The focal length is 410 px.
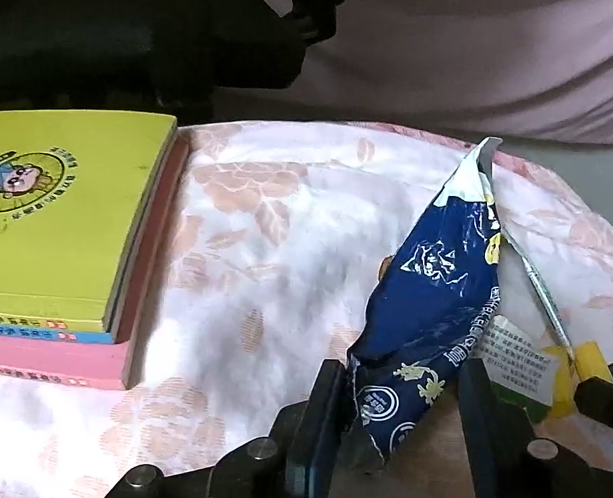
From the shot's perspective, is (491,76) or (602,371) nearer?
(602,371)

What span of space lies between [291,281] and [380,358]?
0.05m

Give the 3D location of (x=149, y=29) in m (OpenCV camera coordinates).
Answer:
(-0.140, -0.179, 0.289)

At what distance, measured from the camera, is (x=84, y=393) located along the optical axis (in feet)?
0.34

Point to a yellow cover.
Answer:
[10,217]

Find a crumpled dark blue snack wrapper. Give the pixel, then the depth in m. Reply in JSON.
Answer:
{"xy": [437, 311], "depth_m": 0.130}

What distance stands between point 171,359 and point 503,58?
1.00 m

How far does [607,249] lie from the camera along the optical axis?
0.21m

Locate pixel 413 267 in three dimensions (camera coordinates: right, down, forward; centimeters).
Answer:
(4.1, 0.7, 15.2)

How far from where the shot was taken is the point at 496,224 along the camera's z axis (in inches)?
6.12

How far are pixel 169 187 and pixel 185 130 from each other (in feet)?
0.18

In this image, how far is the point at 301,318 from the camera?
14.1 cm

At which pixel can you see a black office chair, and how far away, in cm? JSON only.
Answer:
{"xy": [130, 3], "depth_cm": 36.4}

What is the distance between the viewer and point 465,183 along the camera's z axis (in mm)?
166

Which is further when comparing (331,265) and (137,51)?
(137,51)

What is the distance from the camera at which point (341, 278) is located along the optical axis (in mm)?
159

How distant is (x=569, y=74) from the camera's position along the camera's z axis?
0.83 meters

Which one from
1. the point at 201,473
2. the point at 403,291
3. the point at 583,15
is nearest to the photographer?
the point at 201,473

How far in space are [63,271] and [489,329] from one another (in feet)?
0.49

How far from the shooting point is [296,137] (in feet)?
0.67
